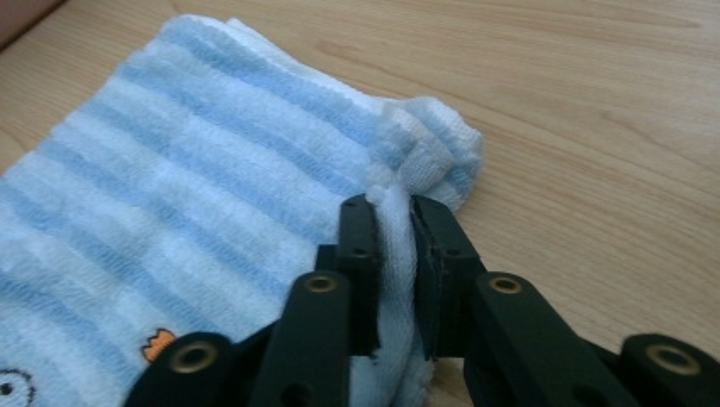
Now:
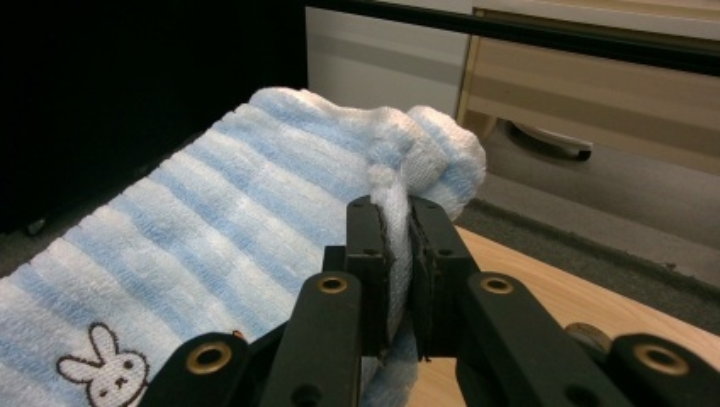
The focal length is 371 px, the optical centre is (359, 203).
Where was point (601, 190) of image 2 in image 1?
out of view
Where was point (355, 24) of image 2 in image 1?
out of view
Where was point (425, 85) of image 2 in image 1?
out of view
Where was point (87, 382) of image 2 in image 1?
out of view
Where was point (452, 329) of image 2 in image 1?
on the gripper
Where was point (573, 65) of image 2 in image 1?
out of view
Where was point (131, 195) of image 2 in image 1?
moved
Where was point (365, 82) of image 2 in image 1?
out of view
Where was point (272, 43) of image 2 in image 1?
out of view
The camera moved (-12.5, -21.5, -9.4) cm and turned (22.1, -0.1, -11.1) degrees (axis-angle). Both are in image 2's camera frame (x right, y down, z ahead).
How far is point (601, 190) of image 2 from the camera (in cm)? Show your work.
Match in image 1: out of view, so can't triangulate
Estimated depth ≈ 150.2 cm
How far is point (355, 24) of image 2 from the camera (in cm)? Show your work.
Match in image 1: out of view, so can't triangulate
Estimated depth ≈ 140.5 cm
